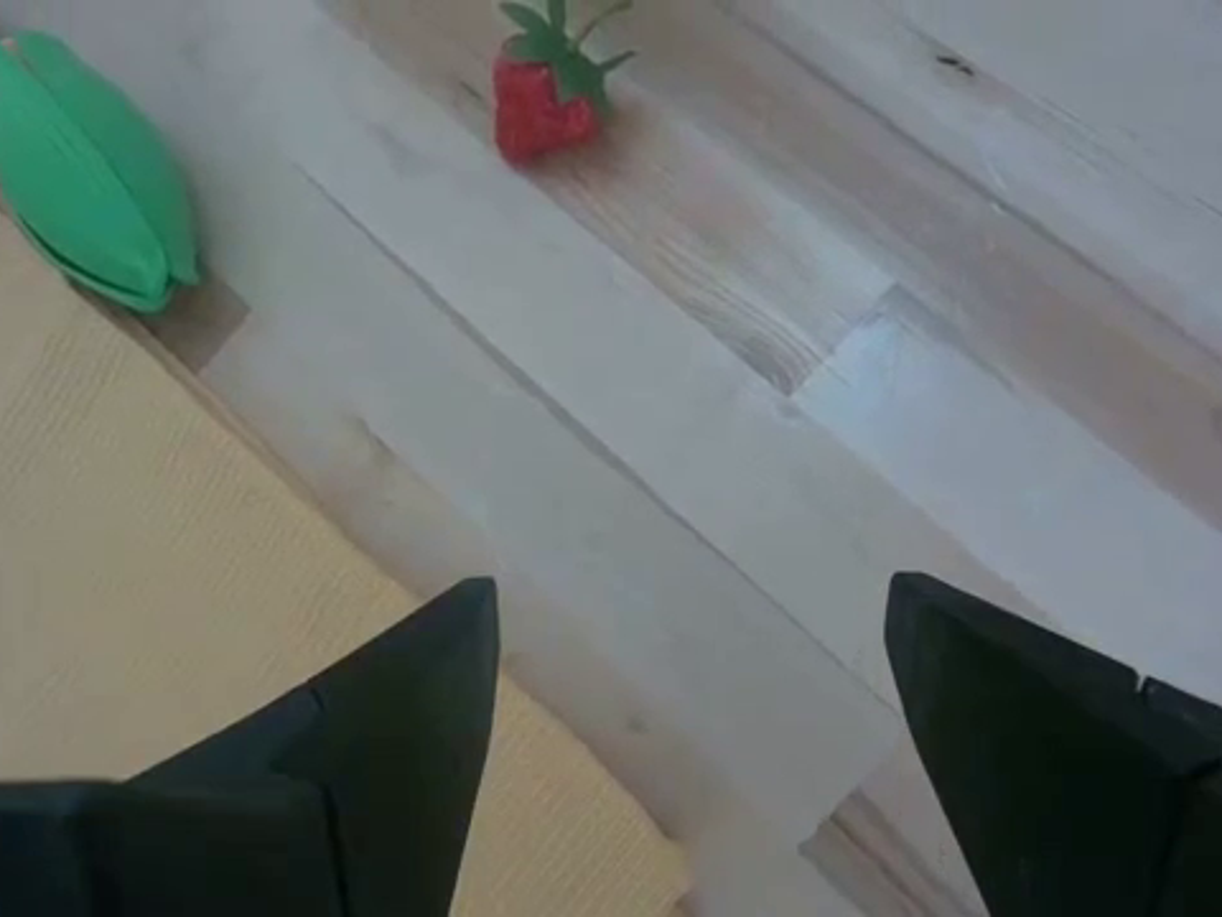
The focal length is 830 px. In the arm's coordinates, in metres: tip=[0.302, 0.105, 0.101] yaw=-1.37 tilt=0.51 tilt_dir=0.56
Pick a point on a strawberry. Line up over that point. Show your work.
Strawberry: at (548, 77)
Spot straight below the gripper: (739, 579)
Error right in the picture ≈ -0.048 m
Error up in the picture ≈ 0.135 m
Picture right, in the arm's axes = (cos(yaw), sin(yaw)) = (cos(-1.37), sin(-1.37)) = (0.199, -0.980)
Picture up, in the arm's axes = (-sin(yaw), cos(yaw)) = (0.980, 0.199)
Move = error right · picture right + error up · picture up = -0.048 · (0.199, -0.980) + 0.135 · (0.980, 0.199) = (0.123, 0.074) m
Goal = tip + move = (0.302, 0.105) + (0.123, 0.074) = (0.425, 0.179) m
Distance to move = √(0.123² + 0.074²) = 0.144 m
Lined up before the move (within 0.02 m)? 0.144 ≥ 0.02, so no
